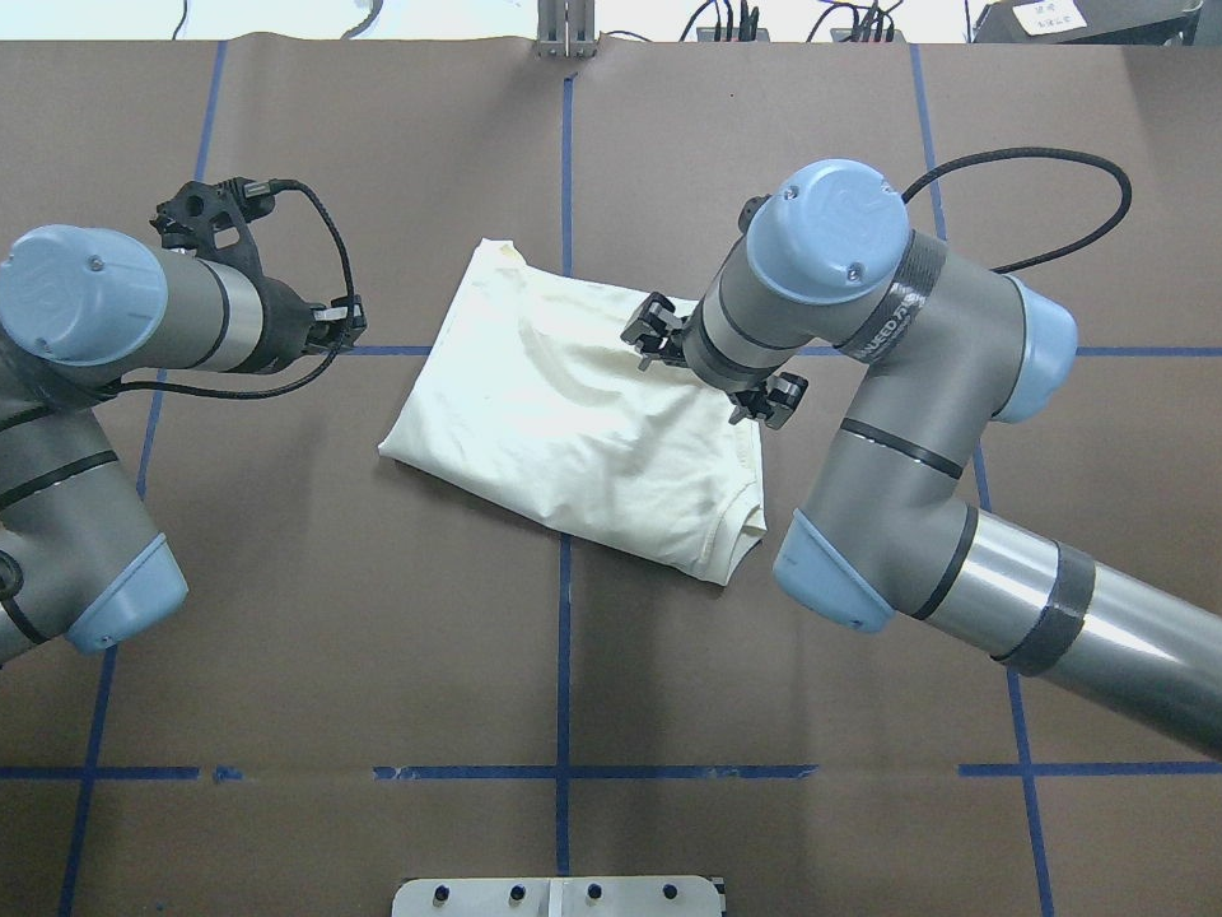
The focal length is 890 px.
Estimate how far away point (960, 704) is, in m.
0.784
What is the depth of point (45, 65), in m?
1.021
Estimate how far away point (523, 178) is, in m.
0.975
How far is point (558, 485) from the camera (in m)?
0.821
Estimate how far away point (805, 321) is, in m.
0.517
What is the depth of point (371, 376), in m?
0.890
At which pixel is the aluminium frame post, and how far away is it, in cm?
(565, 29), 99.1 cm
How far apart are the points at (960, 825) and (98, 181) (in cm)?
106.6
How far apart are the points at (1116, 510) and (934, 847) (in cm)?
36.5
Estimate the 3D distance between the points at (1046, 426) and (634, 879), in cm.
57.4
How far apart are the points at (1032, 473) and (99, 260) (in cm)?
79.5
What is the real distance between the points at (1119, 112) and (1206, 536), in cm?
50.4
